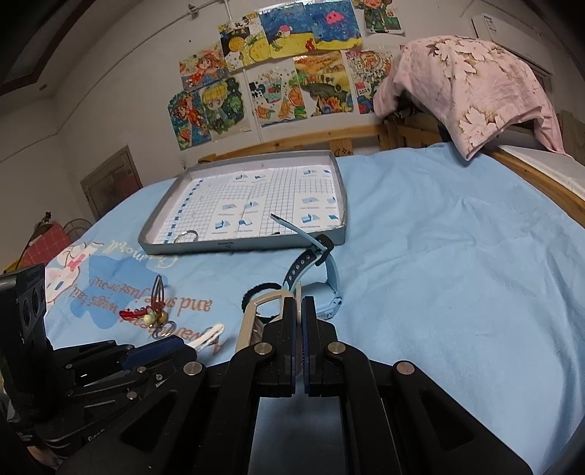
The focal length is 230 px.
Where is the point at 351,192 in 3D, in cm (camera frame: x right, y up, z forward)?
(10.0, 9.5, 37.8)

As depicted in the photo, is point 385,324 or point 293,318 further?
point 385,324

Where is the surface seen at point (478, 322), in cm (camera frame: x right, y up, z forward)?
(12.8, -5.3, 11.1)

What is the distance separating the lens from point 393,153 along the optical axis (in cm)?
45.1

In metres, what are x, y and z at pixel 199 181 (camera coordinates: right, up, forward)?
(-0.226, 0.155, 0.489)

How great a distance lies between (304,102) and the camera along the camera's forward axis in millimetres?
1027

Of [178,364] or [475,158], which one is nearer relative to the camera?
[178,364]

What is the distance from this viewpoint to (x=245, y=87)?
3.276 ft

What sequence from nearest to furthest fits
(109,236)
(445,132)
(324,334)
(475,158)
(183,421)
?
(183,421) → (324,334) → (475,158) → (109,236) → (445,132)

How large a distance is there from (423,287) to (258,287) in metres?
0.173

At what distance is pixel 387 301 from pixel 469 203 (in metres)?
0.209

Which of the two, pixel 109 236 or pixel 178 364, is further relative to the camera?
pixel 109 236

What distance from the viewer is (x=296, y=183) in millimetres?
423

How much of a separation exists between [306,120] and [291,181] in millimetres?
860

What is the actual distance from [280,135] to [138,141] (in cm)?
106.5

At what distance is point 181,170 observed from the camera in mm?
1322

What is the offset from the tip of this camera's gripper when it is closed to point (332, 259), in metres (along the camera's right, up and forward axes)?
(0.031, 0.026, 0.056)

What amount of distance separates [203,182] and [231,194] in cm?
11.6

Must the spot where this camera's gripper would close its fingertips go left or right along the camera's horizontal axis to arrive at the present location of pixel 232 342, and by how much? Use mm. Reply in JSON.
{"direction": "left", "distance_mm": 59}

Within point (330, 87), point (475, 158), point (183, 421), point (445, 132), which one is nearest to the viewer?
point (183, 421)

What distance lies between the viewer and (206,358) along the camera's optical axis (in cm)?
17.9

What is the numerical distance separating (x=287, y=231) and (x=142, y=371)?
0.887ft

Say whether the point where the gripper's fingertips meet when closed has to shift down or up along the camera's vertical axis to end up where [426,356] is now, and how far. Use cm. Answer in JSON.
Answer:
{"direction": "down", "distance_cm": 3.2}

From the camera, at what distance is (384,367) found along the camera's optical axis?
7.1cm

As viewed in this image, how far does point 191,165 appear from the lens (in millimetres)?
1299

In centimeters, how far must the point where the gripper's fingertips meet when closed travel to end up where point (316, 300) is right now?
7.7

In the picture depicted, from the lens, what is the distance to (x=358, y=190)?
379 mm
